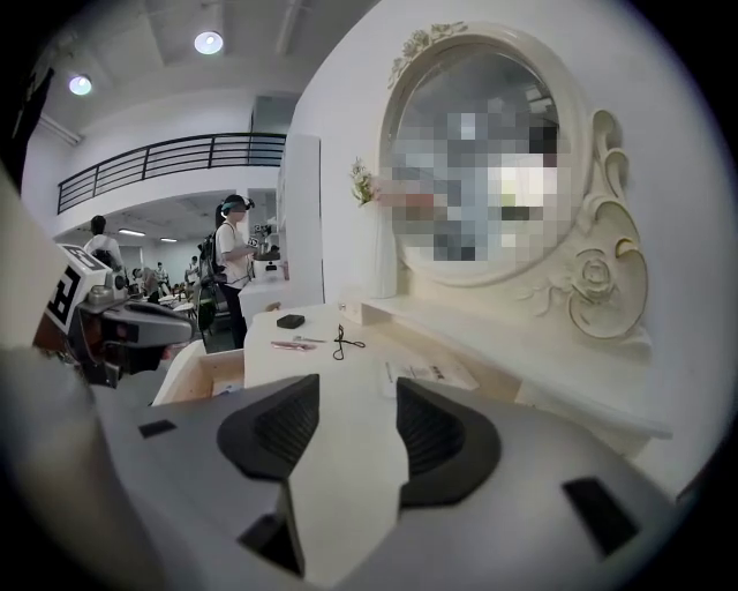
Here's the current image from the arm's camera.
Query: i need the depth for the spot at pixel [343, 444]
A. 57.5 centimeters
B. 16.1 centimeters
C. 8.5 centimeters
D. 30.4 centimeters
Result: B
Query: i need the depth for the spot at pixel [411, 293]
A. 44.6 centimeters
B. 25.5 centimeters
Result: A
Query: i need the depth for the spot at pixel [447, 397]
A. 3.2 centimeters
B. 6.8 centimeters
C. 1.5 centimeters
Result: B
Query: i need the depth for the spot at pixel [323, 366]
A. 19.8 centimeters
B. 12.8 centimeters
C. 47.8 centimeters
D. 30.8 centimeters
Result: D
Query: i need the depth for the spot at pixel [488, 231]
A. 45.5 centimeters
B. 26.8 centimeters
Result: B
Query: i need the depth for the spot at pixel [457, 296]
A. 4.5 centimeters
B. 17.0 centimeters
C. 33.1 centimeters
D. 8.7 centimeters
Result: C
